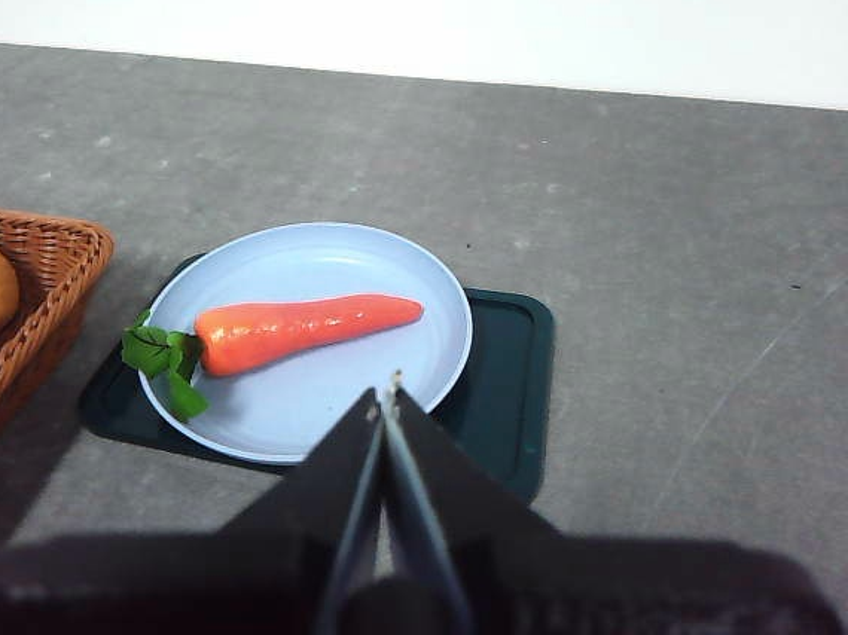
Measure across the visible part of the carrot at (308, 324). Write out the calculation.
Real size ≈ 13.7 cm
Edges: (202, 345), (420, 303)
Size in the image = √((420 − 202)² + (345 − 303)²) = 222 px
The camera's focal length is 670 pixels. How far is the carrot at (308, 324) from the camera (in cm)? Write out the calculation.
Distance = focal length × real size / size in the image = 670 × 13.7 / 222 = 41.3 cm
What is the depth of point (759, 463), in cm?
35.8
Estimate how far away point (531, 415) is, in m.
0.378
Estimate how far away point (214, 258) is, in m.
0.455
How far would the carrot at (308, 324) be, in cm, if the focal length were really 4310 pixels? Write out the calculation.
Distance = focal length × real size / size in the image = 4310 × 13.7 / 222 = 266.0 cm
